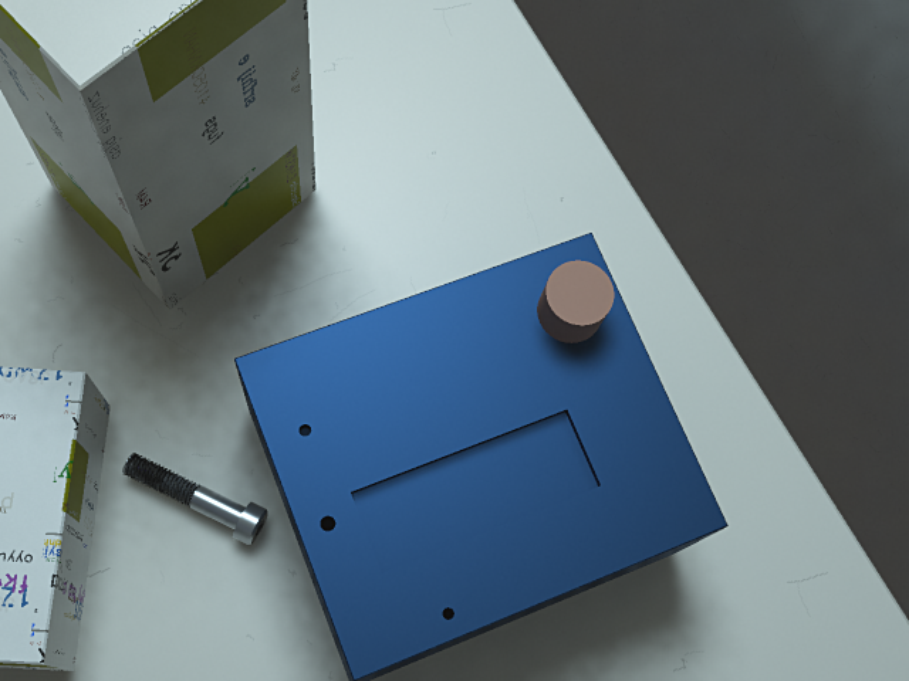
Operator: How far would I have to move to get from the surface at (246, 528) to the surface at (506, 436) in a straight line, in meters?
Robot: 0.11m
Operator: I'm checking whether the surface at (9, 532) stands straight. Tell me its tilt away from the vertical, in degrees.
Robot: 90°
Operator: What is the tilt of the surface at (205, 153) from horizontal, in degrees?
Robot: 90°
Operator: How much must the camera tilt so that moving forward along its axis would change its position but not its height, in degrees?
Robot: 72°
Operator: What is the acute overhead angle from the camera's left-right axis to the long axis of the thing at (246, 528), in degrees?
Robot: 25°
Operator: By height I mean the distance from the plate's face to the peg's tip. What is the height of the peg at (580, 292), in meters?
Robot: 0.02m
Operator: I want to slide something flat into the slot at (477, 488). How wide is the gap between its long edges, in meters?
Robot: 0.03m
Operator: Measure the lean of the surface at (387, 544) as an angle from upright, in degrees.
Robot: 90°
